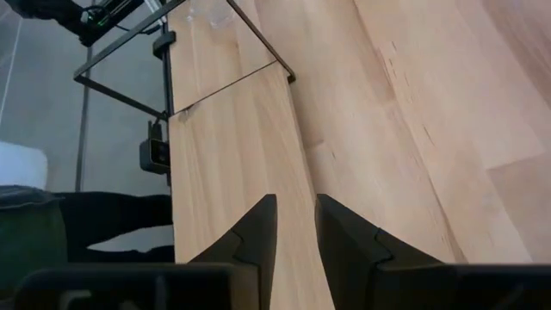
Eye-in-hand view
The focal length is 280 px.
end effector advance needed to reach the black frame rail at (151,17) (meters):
0.207
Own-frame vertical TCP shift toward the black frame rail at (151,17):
up
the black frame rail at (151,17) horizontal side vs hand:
left
